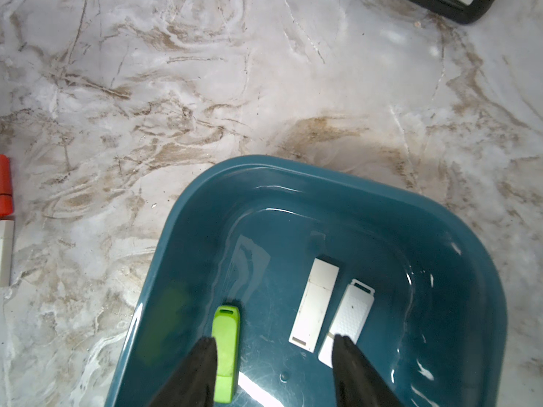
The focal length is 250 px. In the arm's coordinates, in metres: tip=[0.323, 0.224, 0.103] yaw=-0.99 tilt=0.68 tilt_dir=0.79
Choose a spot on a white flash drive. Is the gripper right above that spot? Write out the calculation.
White flash drive: at (358, 299)
Going straight down, the gripper lands at: (296, 310)
Error right in the picture ≈ 0.041 m
Error up in the picture ≈ 0.008 m
Picture right, in the arm's axes = (cos(yaw), sin(yaw)) = (cos(-0.99), sin(-0.99)) = (0.549, -0.836)
Picture up, in the arm's axes = (-sin(yaw), cos(yaw)) = (0.836, 0.549)
Move = error right · picture right + error up · picture up = 0.041 · (0.549, -0.836) + 0.008 · (0.836, 0.549) = (0.029, -0.030) m
Goal = tip + move = (0.323, 0.224) + (0.029, -0.030) = (0.352, 0.194) m
Distance to move = √(0.029² + (-0.030)²) = 0.042 m
Lined up (within 0.02 m)? 0.042 ≥ 0.02, so no
